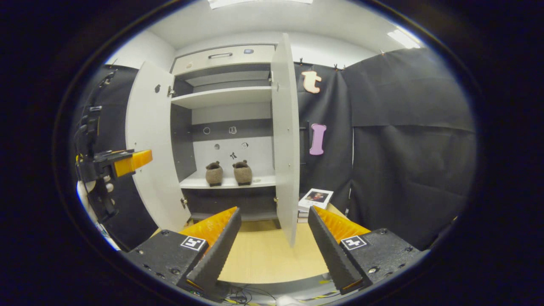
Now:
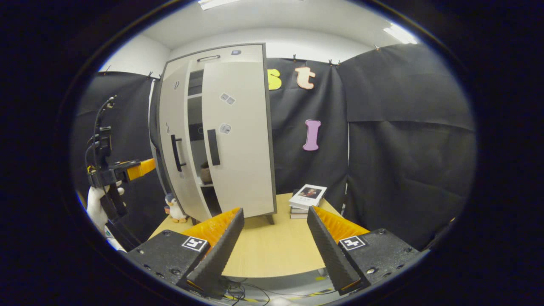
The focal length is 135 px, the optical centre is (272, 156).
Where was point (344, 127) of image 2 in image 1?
[348, 132]
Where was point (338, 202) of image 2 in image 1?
[342, 206]
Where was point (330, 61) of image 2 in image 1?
[335, 66]
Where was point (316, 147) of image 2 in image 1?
[321, 151]
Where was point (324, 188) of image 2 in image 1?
[330, 193]
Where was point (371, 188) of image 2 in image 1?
[375, 193]
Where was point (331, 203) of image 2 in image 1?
[337, 207]
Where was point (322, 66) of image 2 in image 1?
[328, 70]
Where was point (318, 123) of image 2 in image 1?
[323, 127]
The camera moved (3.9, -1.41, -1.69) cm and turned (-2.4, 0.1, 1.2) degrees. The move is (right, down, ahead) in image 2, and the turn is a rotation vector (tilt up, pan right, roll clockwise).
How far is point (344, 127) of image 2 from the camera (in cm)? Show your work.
Same point in image 1: (348, 132)
Lens distortion: too large to triangulate
Estimated depth ~ 110.8 cm
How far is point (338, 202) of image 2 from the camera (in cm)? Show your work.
Same point in image 1: (342, 206)
Lens distortion: too large to triangulate
Estimated depth ~ 128.5 cm
